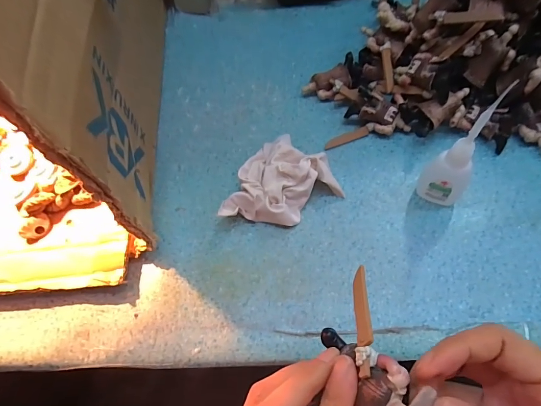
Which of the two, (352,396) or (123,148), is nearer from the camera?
(352,396)

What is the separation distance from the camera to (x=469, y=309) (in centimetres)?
23.5

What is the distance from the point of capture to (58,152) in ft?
0.56

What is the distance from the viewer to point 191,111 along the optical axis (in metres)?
0.36

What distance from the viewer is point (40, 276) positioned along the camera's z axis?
28.1cm

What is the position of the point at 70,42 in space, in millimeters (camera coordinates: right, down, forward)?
(-113, -91, 209)

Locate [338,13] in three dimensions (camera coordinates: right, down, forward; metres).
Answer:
(0.082, -0.222, 0.411)

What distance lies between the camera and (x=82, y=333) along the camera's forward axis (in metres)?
0.26

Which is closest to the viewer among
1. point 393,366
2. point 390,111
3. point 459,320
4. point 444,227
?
point 393,366

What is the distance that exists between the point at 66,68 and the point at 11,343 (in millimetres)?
209

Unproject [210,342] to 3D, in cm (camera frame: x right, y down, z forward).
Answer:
(-4.4, 10.4, 24.6)

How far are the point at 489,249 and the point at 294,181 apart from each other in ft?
0.54

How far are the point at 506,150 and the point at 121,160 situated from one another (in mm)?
324

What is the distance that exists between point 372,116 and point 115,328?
28.0 centimetres

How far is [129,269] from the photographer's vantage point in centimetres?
27.7

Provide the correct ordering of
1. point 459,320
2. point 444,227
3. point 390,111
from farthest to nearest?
point 390,111
point 444,227
point 459,320

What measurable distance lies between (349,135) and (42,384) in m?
0.72

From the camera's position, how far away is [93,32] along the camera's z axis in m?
0.24

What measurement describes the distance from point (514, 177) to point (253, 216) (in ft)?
0.75

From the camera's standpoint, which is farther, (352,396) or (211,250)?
(211,250)

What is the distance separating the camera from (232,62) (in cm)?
39.2

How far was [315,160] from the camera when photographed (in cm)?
28.5

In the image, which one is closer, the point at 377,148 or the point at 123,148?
the point at 123,148
